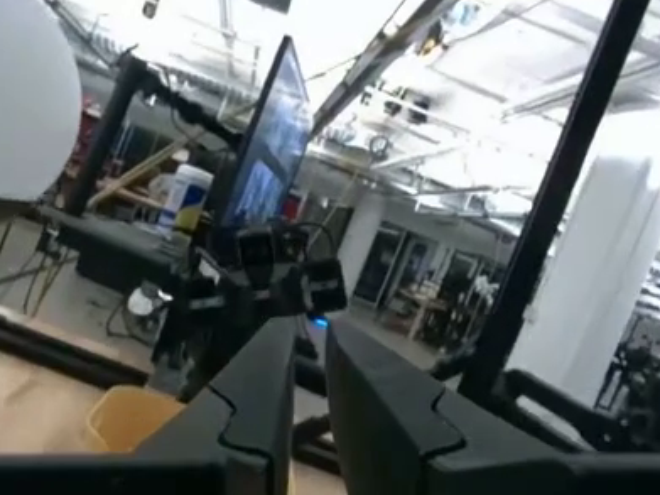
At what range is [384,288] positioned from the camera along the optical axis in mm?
5410

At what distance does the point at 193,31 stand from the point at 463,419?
5.540 m

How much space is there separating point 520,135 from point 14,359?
17.230 ft

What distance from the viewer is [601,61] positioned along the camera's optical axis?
2.569 feet

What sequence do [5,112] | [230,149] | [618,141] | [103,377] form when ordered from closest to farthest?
[5,112] < [103,377] < [230,149] < [618,141]

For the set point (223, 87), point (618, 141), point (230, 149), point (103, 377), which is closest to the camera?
point (103, 377)

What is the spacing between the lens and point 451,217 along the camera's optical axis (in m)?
5.496

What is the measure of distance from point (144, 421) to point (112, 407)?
0.047 metres

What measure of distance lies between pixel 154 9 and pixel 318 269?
5.122 m

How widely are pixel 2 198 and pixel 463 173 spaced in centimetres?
535.8

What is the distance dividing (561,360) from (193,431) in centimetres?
450.1

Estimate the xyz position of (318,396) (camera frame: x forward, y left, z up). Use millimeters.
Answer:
(1074, 27, -291)

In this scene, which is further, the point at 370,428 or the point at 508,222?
the point at 508,222

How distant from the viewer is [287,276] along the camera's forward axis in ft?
1.969

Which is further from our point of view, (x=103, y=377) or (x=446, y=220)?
(x=446, y=220)

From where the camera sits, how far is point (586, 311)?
4118 millimetres

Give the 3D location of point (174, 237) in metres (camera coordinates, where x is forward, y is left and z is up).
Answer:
(1.577, 0.463, 0.029)

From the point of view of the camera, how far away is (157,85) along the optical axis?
1334 mm

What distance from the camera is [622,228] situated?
407.1 centimetres

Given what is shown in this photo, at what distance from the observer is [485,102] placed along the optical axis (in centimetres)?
533.2

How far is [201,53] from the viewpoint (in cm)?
514.5

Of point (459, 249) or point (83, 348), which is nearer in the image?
point (83, 348)

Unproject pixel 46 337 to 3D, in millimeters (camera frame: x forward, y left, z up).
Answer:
(845, 466, -148)
